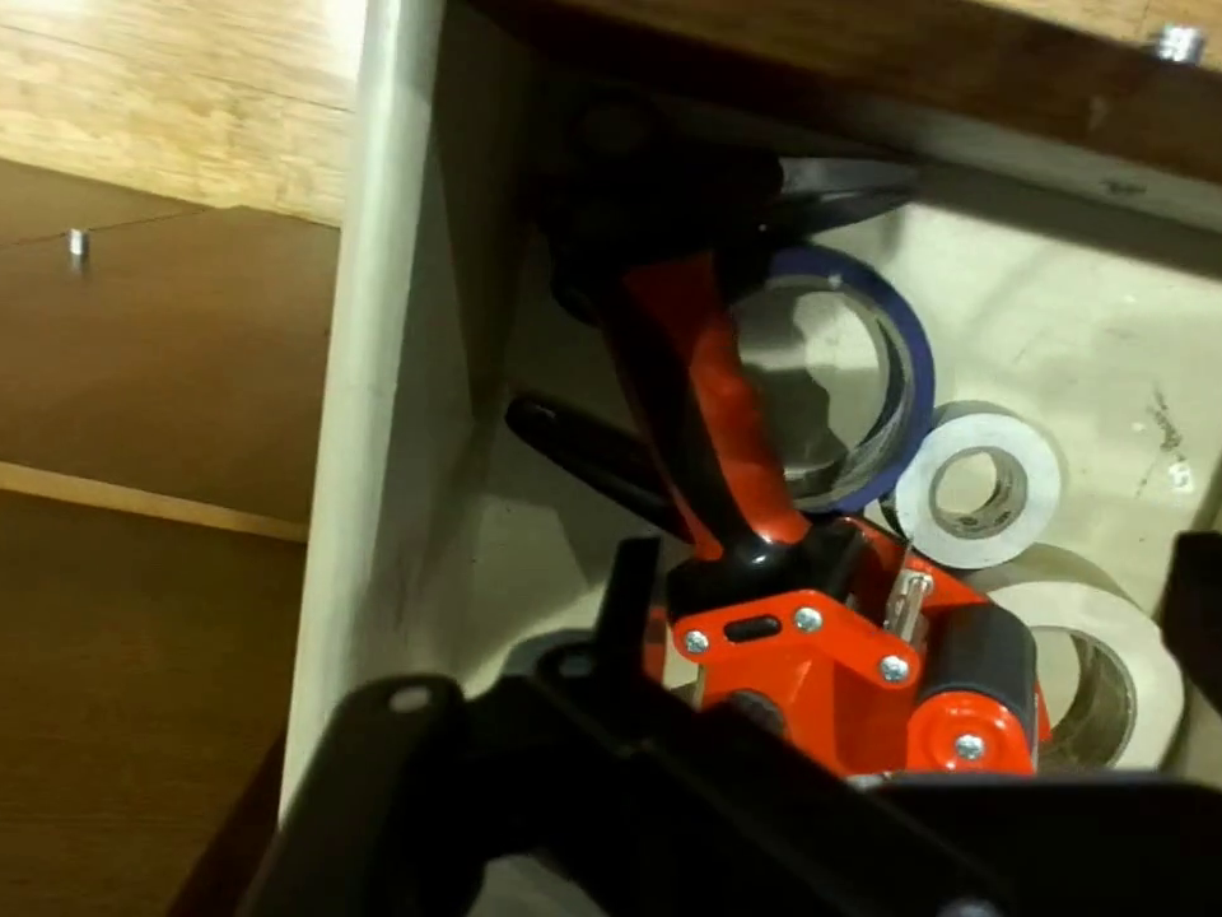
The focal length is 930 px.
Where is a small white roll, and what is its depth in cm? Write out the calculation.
Pixel: (1031, 498)
Endpoints: (915, 451), (1044, 530)
Span in the image = sqrt((1044 - 915)^2 + (530 - 451)^2) = 151 px
Actual span: about 5.7 cm
Distance = focal length * actual span / span in the image = 930 * 5.7 / 151 = 35.1 cm
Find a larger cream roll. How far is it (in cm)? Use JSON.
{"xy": [1144, 662], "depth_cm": 34.8}
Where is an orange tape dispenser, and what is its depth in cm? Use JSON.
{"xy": [796, 670], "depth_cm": 27.5}
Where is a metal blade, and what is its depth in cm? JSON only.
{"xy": [848, 178], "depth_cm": 30.7}
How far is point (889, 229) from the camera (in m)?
0.318
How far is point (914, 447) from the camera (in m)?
0.324
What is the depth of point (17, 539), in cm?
34.1
